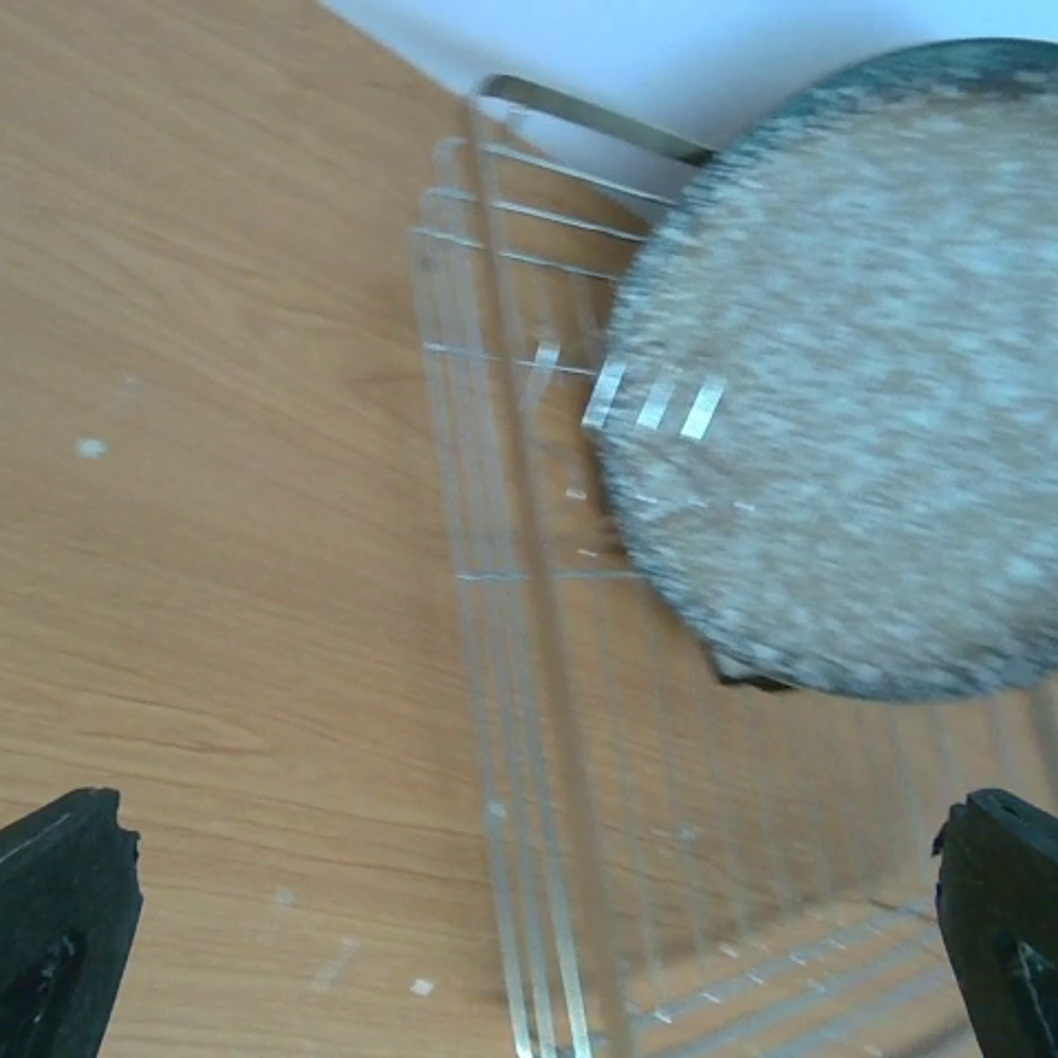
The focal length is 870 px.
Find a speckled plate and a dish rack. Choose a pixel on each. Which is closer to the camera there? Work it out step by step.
Speckled plate: at (913, 419), depth ≈ 37.0 cm
Dish rack: at (713, 876), depth ≈ 43.1 cm
Depths: 37.0 < 43.1
Closer to the camera: speckled plate
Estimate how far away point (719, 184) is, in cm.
41.8
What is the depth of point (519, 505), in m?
0.428
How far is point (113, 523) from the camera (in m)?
0.322
